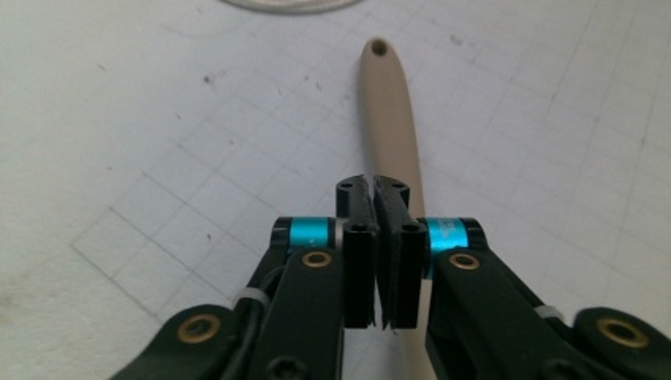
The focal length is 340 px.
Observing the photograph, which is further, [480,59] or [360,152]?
[480,59]

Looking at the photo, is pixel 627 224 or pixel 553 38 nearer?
pixel 627 224

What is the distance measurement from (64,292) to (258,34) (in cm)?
16.0

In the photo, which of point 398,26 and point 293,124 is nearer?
point 293,124

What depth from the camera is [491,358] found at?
0.046 m

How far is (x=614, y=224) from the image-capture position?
154 millimetres

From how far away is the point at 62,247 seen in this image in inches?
5.40

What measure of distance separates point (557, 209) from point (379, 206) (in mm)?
113

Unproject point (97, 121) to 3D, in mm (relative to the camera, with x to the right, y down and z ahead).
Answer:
(-117, -34, 167)

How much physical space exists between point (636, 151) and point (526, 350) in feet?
0.613

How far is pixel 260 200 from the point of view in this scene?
15.1 cm

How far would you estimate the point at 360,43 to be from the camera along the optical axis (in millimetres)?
201

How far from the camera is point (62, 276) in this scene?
13.2 cm

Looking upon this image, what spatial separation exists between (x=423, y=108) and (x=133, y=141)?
144 mm

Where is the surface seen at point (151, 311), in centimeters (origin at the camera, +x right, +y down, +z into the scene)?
(-6.9, 4.5, 12.8)

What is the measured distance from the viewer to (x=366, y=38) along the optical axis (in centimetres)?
20.3

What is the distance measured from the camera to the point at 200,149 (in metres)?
0.162
